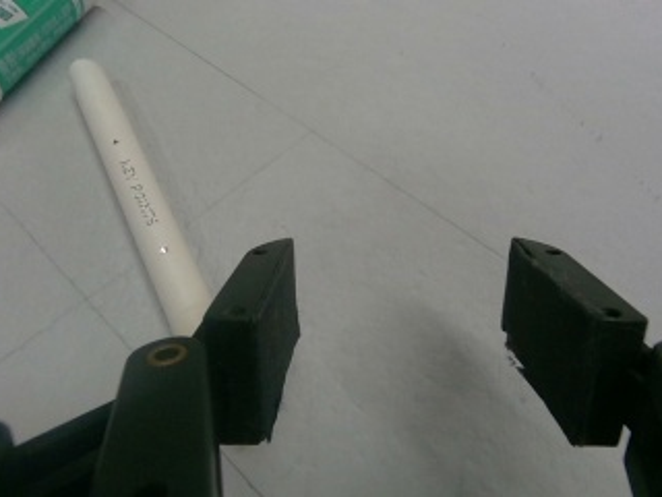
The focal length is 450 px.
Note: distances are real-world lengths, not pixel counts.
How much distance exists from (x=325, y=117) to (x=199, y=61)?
0.207 ft

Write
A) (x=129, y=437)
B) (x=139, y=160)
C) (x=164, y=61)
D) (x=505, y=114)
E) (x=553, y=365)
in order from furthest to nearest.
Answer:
(x=164, y=61)
(x=505, y=114)
(x=139, y=160)
(x=553, y=365)
(x=129, y=437)

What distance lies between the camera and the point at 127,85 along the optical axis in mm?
183

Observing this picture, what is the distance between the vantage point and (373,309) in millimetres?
129

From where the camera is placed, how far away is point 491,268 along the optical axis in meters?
0.136

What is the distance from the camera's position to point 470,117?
0.562 feet

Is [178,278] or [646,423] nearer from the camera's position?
[646,423]

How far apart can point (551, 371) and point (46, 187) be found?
16.1 centimetres

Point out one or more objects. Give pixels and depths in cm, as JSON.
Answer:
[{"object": "white stick", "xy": [135, 208], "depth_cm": 13.6}]

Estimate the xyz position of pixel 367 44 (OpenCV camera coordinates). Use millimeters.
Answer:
(16, -90, 196)

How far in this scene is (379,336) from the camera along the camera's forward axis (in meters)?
0.125

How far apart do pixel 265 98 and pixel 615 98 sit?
0.467ft

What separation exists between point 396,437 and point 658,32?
0.223m

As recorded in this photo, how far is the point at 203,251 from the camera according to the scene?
141 millimetres

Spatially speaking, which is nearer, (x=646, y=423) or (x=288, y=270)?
(x=646, y=423)

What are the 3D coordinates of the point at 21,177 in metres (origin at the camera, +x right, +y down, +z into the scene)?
(-0.105, -0.024, 0.159)

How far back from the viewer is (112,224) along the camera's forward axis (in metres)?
0.147

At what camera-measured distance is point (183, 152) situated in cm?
16.3
